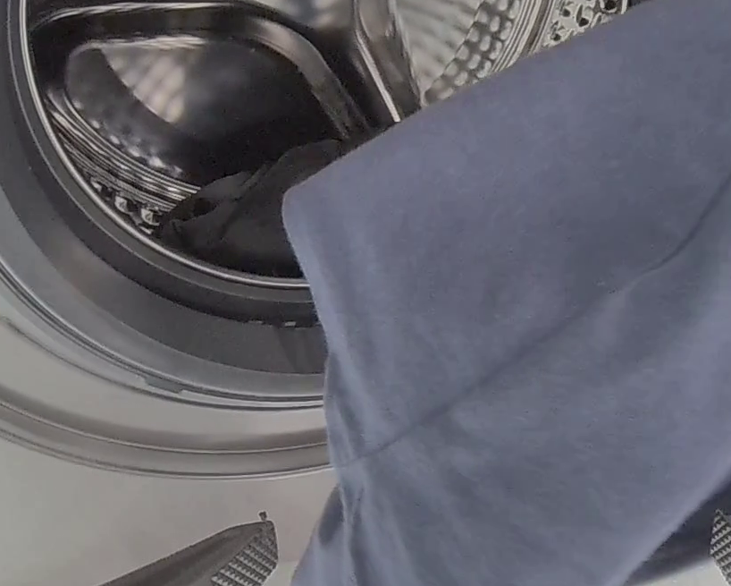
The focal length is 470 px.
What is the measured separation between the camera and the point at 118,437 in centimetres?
23.1

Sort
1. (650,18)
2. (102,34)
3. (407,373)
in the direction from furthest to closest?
(102,34) → (407,373) → (650,18)

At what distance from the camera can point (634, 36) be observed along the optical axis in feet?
0.24

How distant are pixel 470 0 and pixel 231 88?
9.42 inches

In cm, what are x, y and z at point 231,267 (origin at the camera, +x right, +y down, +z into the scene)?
(-8.8, -1.7, 30.9)

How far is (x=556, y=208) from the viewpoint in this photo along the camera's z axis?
0.287ft

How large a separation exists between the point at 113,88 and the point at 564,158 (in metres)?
0.42

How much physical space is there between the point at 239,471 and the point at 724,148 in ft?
0.96

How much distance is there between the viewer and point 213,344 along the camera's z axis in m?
0.23

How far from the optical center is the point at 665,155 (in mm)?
73

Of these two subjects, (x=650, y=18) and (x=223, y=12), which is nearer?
(x=650, y=18)

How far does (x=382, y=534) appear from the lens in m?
0.11

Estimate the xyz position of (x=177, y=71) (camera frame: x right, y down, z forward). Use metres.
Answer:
(-0.172, -0.190, 0.385)

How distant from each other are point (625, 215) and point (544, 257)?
0.061 feet

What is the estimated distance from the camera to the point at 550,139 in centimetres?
8.6

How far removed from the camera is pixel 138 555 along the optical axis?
0.33 meters

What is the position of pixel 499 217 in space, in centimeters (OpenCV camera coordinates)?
(2.8, -1.6, 9.5)

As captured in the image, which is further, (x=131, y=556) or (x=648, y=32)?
(x=131, y=556)

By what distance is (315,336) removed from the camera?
276 millimetres

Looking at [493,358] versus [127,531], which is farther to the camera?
[127,531]

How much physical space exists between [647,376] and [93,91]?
1.514 feet

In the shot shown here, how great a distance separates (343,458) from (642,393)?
0.08m

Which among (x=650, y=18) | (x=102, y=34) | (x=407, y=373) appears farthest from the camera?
(x=102, y=34)
